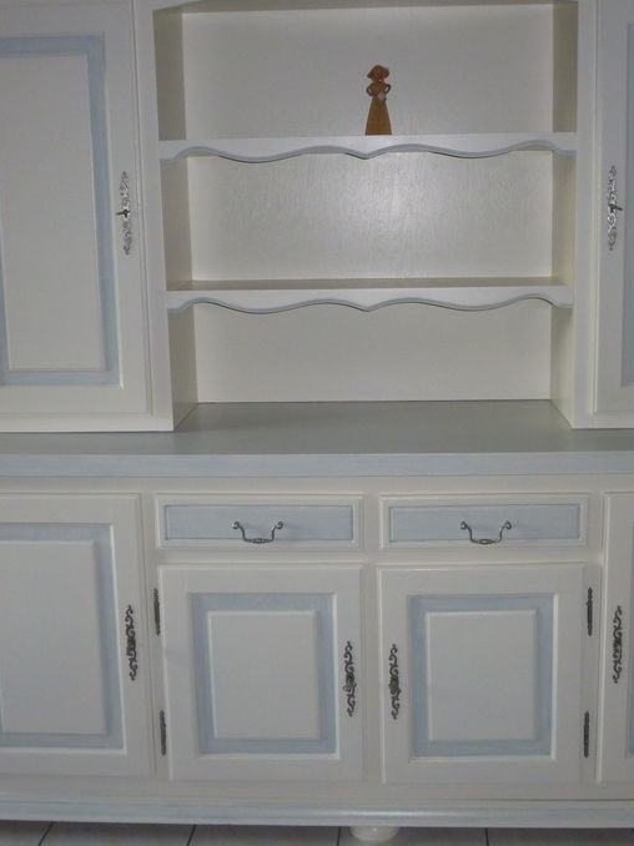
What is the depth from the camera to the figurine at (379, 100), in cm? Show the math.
Opposite edges: (379, 64), (379, 135)
Physical span across the line of sight ~ 16.4 cm
Span in pixels = 135 - 64 = 71 px
Focal length ~ 970 px
Depth = focal length * physical span / span in pixels = 970 * 16.4 / 71 = 224.1 cm
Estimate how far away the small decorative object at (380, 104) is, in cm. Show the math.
Opposite edges: (378, 65), (378, 135)
Physical span across the line of sight ~ 16.4 cm
Span in pixels = 135 - 65 = 70 px
Depth = focal length * physical span / span in pixels = 970 * 16.4 / 70 = 227.3 cm
